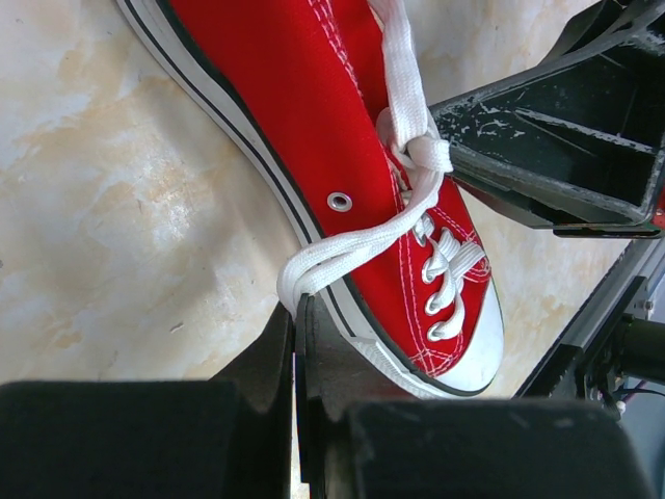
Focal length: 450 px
the surface at <462, 60> z distance from camera:
10 in.
the surface at <629, 127> depth value:
7 in.
the surface at <493, 296> minus the surface at <322, 340> depth:
5 in.
the surface at <56, 164> depth (from camera):
5 in.
the surface at <148, 287> depth (from camera):
6 in.
the surface at <80, 22> depth:
5 in.
Euclidean the surface at <148, 287>–the surface at <322, 340>:
3 in.
